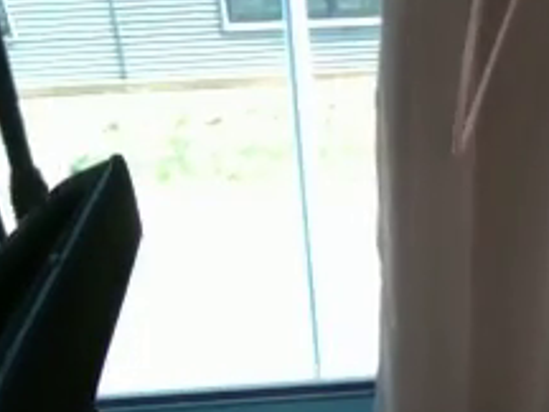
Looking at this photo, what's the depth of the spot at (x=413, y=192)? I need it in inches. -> 37.3 inches
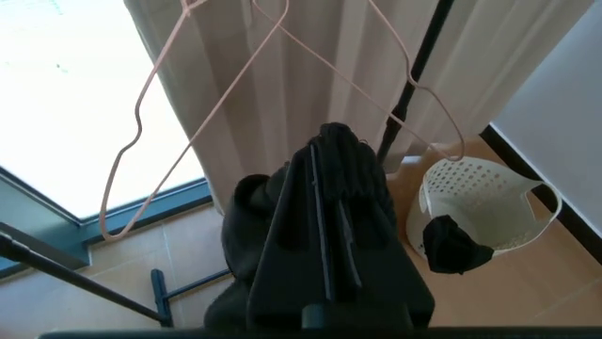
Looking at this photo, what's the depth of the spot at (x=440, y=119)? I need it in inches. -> 52.0 inches
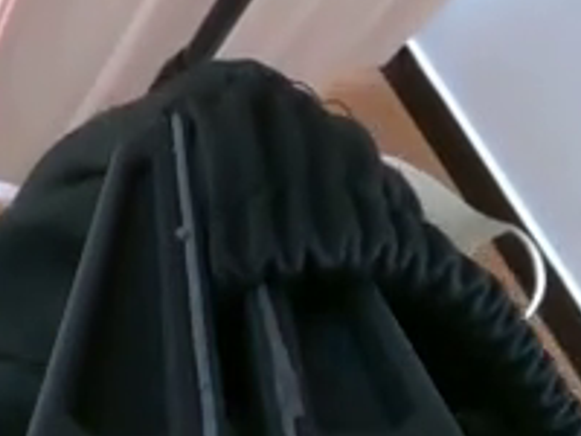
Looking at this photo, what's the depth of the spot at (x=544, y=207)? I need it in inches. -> 69.7 inches
